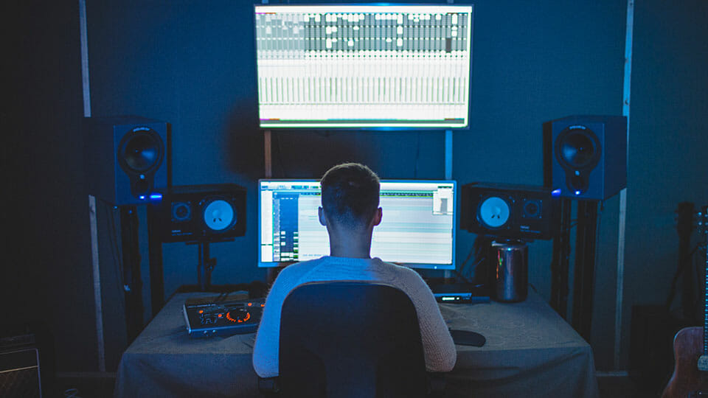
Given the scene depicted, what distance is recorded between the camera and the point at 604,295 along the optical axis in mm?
2824

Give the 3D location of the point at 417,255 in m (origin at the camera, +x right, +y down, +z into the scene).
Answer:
(0.30, 0.27, 2.43)

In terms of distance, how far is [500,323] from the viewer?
6.68 ft

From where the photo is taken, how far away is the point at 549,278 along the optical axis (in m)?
2.79

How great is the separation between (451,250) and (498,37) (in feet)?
3.79

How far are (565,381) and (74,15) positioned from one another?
2845 mm

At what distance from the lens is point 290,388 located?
4.19ft

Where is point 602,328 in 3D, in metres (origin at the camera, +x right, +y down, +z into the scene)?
(1.39, 0.72, 2.85)

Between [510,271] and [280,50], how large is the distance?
1475mm

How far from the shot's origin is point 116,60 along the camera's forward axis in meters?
2.65

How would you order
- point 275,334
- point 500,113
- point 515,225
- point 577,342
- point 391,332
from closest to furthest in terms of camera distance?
point 391,332, point 275,334, point 577,342, point 515,225, point 500,113

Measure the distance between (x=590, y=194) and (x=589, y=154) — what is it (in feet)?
0.58

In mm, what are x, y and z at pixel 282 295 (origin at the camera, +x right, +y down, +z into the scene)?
(-197, 266, 1407)

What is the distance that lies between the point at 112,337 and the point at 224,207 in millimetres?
1149

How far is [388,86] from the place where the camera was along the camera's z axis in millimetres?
2447

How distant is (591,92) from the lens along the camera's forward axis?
2705 millimetres

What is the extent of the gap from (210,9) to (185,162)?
80 centimetres

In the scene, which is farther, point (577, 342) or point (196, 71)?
point (196, 71)

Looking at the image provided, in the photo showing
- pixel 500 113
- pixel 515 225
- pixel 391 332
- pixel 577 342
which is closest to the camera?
pixel 391 332

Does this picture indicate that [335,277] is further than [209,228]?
No

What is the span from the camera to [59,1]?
2617mm

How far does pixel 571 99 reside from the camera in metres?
2.71

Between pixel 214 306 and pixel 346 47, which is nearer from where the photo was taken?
pixel 214 306
